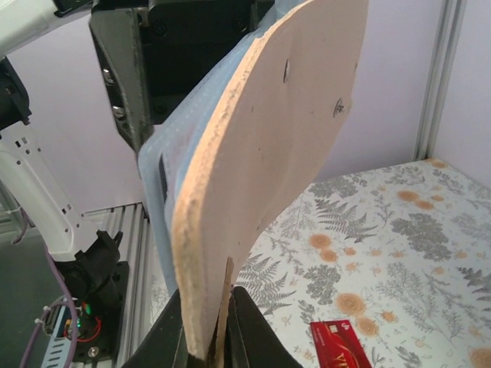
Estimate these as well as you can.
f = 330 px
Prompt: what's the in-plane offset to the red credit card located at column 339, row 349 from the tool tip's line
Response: Translate 17.1 cm right and 32.3 cm down.

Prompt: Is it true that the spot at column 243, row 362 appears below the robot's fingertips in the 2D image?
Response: Yes.

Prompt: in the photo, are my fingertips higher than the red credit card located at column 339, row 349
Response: Yes.

